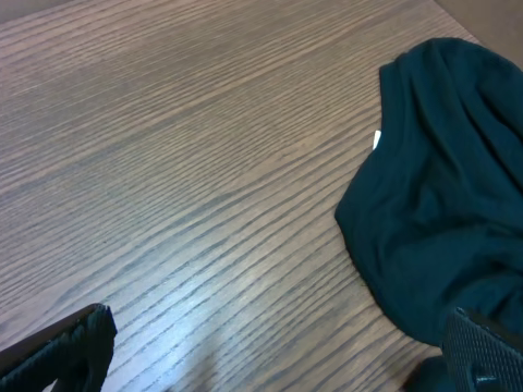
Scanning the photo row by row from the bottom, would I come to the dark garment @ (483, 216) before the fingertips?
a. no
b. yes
a. no
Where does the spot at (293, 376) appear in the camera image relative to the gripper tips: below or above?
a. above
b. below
b. below
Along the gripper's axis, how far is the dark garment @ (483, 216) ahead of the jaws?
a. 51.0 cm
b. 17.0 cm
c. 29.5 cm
b. 17.0 cm
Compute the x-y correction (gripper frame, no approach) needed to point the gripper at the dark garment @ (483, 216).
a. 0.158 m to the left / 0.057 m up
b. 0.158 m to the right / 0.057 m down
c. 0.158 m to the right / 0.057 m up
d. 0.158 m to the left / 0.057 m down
b. 0.158 m to the right / 0.057 m down
